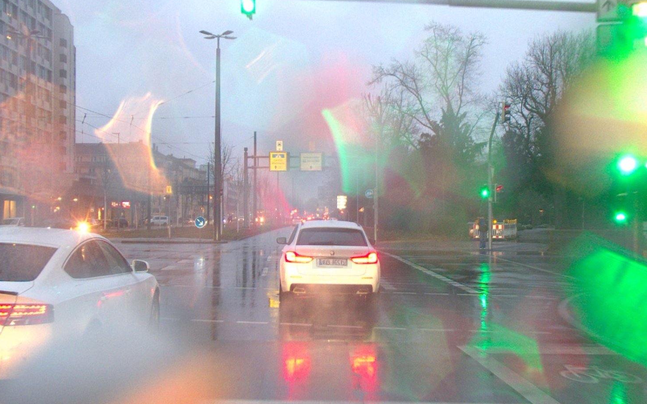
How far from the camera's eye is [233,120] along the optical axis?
64.7m

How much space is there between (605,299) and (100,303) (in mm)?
9205

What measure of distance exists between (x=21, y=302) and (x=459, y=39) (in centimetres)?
987

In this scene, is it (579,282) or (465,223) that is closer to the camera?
(579,282)

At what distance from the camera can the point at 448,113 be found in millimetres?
61685

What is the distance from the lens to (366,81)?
64.6 meters

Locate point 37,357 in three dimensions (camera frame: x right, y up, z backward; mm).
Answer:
(-1954, -1010, -4876)

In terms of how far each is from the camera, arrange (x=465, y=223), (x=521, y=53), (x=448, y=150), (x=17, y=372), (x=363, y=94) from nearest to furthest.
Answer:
(x=17, y=372) → (x=521, y=53) → (x=465, y=223) → (x=448, y=150) → (x=363, y=94)

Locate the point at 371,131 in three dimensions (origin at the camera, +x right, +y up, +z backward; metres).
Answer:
(4.56, 6.31, -67.42)

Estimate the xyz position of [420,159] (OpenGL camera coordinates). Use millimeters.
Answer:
(7721, 3203, -56440)

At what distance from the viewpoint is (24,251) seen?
5076mm

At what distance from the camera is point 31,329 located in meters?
4.91

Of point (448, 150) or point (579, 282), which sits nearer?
point (579, 282)

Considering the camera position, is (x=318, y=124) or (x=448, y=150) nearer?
(x=448, y=150)

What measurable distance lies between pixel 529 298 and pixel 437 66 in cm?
5441

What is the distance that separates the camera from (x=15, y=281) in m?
4.99

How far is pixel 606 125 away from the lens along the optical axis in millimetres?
12282

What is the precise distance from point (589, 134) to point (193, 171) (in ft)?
100

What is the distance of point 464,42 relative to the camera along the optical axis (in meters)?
13.0

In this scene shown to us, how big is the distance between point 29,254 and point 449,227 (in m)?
44.7

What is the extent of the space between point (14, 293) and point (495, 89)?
9999 mm

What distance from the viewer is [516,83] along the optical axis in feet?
42.3

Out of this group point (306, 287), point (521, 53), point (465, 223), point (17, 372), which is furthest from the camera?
point (465, 223)
